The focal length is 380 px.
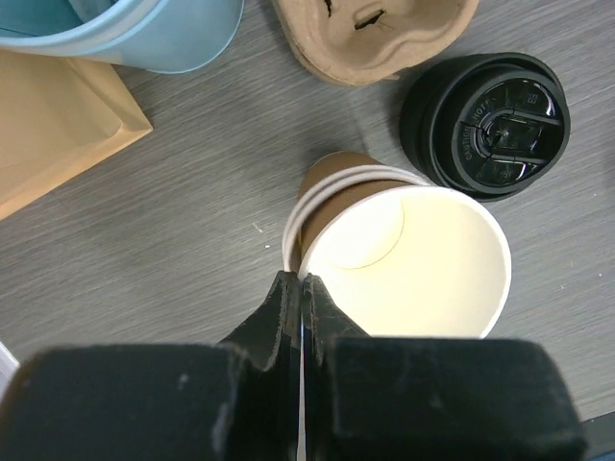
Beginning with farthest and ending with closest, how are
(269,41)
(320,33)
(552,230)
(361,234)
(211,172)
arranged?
(552,230), (211,172), (269,41), (361,234), (320,33)

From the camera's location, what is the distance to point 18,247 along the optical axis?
0.959 feet

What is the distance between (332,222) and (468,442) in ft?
0.340

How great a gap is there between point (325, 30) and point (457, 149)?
0.336 feet

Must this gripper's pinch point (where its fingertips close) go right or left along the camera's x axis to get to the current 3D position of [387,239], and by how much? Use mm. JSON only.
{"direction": "right", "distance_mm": 52}

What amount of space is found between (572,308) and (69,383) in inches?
16.29

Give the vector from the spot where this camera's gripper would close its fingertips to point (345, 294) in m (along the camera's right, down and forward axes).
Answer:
(0.024, 0.016, 0.059)

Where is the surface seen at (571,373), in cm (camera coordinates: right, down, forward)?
(26.2, 14.0, 37.2)

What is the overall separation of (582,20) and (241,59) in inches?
9.39

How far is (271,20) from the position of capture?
24.9 cm

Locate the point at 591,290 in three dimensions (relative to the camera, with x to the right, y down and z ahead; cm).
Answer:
(25.7, 5.3, 33.9)

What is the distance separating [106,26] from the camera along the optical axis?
4.46 inches

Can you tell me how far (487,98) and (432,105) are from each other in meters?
0.029

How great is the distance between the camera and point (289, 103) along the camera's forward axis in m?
0.268

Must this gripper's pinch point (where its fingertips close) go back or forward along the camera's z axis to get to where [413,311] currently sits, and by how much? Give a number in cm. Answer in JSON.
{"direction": "forward", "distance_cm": 4.0}

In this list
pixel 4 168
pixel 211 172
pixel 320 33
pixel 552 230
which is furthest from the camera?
pixel 552 230

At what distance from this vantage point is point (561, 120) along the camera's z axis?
0.213 meters

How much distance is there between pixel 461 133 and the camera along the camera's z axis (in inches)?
8.46

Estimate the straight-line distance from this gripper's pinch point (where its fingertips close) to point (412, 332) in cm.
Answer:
6.9

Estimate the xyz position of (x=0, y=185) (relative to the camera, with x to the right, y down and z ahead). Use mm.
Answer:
(-119, -18, 144)

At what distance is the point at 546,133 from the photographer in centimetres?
21.8

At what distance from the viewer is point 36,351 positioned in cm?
32.5

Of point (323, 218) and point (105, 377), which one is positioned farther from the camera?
point (323, 218)

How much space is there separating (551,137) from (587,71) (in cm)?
10.4

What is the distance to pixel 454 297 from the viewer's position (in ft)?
0.582

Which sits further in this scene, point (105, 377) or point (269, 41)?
point (269, 41)

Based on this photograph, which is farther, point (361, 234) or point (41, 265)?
point (41, 265)
